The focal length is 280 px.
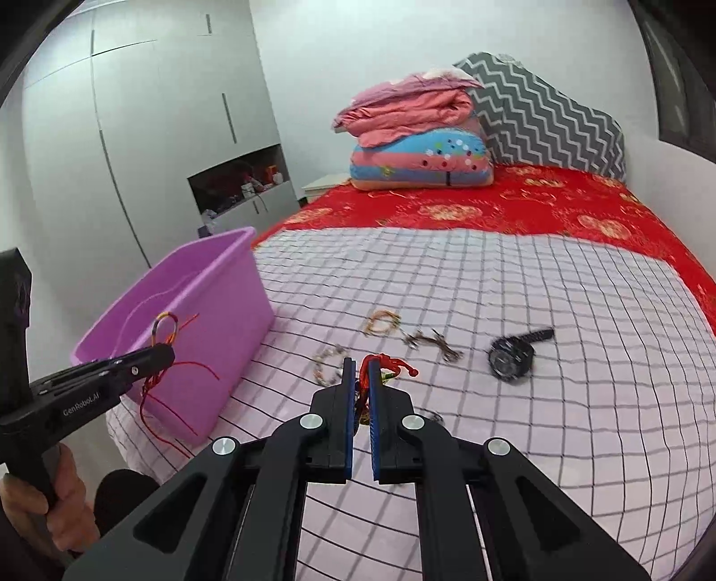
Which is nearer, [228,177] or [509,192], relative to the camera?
[509,192]

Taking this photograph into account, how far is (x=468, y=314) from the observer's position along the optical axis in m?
0.447

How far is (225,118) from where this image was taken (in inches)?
61.37

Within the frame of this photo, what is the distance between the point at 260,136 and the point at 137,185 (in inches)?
45.95

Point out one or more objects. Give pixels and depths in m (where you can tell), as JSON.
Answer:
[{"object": "brown leather bracelet", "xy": [429, 342]}, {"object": "yellow cord bracelet", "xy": [383, 322]}, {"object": "black watch", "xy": [510, 357], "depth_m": 0.312}, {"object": "red knotted charm", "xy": [389, 361]}]

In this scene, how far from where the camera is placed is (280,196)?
2295mm

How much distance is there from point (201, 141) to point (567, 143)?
2.405 m

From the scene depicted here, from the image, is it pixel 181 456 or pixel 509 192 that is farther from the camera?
pixel 509 192

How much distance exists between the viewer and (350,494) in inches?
9.83

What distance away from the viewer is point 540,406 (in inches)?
10.89

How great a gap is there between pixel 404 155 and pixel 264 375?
3.308ft

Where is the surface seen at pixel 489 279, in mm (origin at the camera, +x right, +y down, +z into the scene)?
(264, -51, 515)

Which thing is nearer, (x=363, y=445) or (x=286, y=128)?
(x=363, y=445)

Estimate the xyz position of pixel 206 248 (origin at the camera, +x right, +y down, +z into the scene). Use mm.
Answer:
(-311, -115, 490)

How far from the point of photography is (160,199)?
1314 mm

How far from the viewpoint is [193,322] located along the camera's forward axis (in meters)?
0.309

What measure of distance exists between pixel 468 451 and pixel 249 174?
8.821ft

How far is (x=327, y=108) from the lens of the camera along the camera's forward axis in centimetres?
179.1
